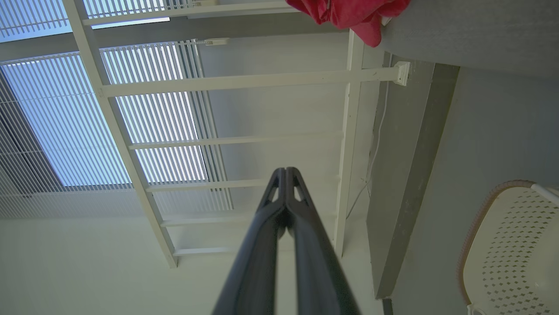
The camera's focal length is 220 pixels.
Comparing pixel (x=235, y=243) with pixel (x=464, y=284), the object at greater depth is pixel (x=235, y=243).
The actual distance between pixel (x=46, y=255) and pixel (x=394, y=258) is close to 1.752 meters.
Seen from the camera, of pixel (x=363, y=158) and pixel (x=46, y=255) the further one is pixel (x=46, y=255).
In the real scene, pixel (x=179, y=282) and pixel (x=363, y=158) are separated by 1.028 meters, point to point.
The Euclidean distance from pixel (x=385, y=253) to pixel (x=464, y=284) measures 0.553 meters.
